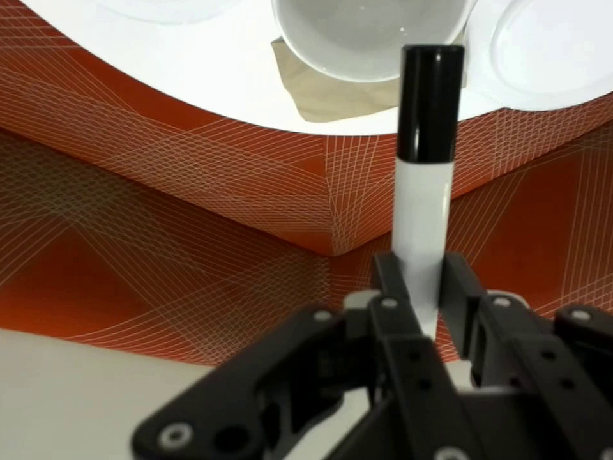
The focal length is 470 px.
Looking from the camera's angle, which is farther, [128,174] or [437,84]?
[128,174]

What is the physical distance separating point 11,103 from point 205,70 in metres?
0.601

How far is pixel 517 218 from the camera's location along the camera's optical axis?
0.975 m

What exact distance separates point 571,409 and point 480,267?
99.4cm

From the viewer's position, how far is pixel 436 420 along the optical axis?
0.075 m

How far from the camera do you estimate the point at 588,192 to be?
2.898ft

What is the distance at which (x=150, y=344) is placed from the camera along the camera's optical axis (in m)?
1.036

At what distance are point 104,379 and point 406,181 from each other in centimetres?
106.0

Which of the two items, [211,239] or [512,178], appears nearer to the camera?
[512,178]

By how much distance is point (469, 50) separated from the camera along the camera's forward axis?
1.312 ft

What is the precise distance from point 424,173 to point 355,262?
46.19 inches

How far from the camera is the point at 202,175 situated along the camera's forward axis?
40.48 inches

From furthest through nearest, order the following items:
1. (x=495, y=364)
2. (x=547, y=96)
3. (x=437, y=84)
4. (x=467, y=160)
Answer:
1. (x=467, y=160)
2. (x=547, y=96)
3. (x=437, y=84)
4. (x=495, y=364)

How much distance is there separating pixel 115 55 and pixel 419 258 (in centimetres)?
37.5

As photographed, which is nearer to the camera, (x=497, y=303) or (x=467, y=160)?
(x=497, y=303)

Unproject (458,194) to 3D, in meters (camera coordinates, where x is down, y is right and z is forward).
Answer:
(-0.084, 0.358, 1.088)

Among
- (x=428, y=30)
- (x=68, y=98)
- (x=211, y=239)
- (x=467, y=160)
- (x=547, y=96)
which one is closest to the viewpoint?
(x=428, y=30)

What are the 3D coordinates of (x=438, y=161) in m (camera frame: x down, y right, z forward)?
(-0.021, 0.040, 0.141)

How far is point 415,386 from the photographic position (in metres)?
0.087

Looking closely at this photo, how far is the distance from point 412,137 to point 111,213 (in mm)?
969

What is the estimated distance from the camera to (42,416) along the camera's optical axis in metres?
0.971

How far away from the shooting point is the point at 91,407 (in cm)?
102.5

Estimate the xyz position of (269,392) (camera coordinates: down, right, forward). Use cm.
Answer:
(3.3, -0.8, 9.6)
